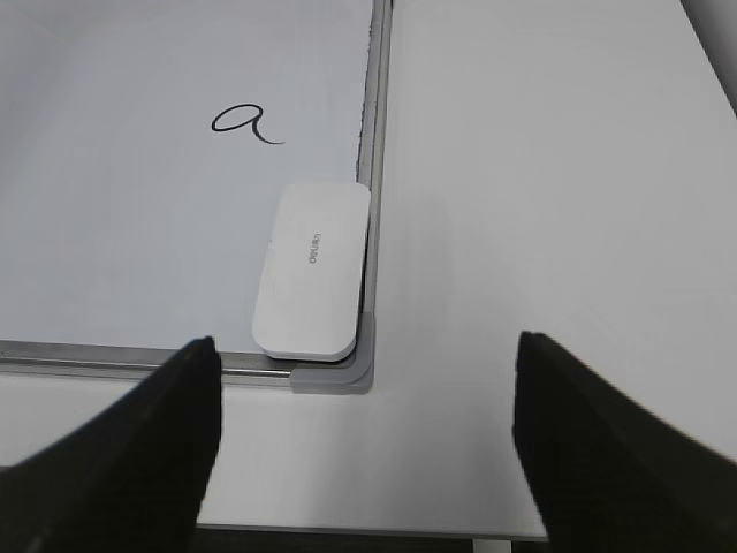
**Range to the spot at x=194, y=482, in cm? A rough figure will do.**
10 cm

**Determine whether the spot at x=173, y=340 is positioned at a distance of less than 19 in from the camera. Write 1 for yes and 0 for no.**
1

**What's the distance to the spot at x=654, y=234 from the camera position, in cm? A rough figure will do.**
40 cm

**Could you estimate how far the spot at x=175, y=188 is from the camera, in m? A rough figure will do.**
0.43 m

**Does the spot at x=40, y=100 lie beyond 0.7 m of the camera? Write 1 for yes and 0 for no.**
0

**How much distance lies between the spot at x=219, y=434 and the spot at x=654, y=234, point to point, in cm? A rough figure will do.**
37 cm

